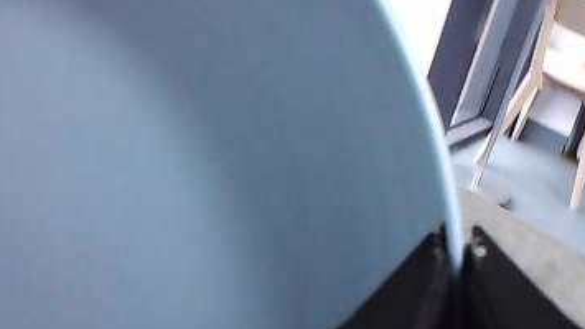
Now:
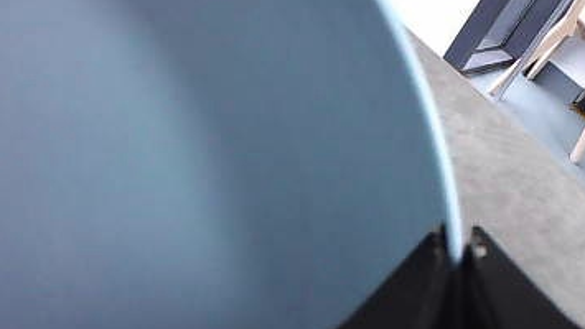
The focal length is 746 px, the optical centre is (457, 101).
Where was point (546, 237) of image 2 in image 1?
hidden
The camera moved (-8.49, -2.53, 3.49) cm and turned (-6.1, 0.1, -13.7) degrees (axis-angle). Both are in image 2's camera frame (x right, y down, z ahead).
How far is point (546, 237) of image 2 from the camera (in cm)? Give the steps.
In image 1: hidden, so can't triangulate
Depth by eye ≈ 71.2 cm
